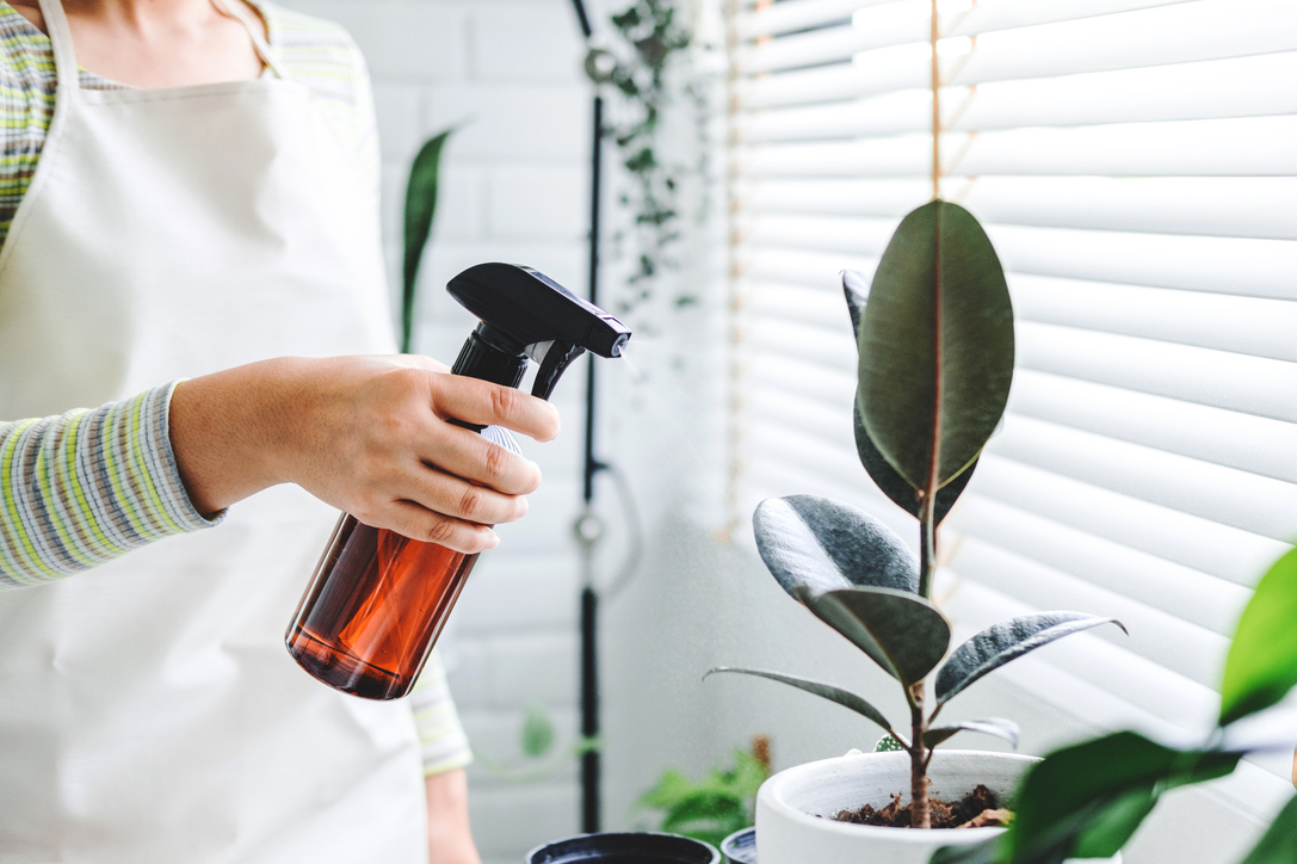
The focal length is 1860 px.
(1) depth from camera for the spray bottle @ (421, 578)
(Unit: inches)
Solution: 38.7 in.
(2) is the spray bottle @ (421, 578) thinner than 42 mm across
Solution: No.
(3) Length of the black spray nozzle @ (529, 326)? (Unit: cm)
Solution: 9.0 cm.
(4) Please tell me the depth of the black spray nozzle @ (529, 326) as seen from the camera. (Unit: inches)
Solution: 35.8 in.
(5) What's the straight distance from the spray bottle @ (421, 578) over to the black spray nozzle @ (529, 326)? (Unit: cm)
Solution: 16.1 cm.
